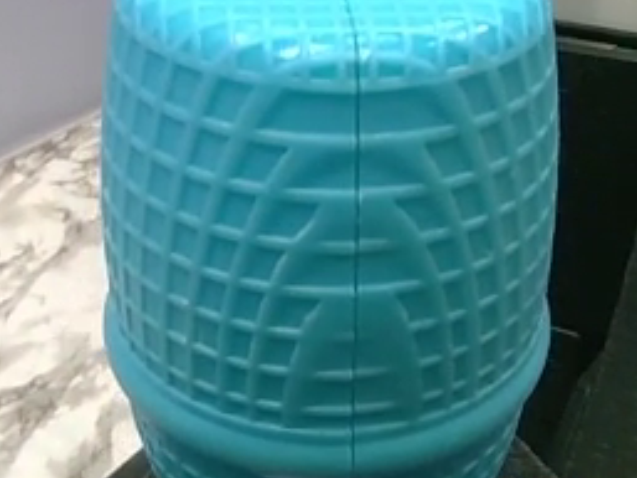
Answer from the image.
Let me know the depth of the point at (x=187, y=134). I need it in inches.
2.8 inches, roughly.
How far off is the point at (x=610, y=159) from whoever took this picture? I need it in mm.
It's 150 millimetres away.
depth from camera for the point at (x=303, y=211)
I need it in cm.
Estimated at 7.0 centimetres.
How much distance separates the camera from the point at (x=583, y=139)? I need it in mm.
That's 152 millimetres.
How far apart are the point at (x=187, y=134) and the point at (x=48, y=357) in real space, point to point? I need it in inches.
Just about 27.4 inches.
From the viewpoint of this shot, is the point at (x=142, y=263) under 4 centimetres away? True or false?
false
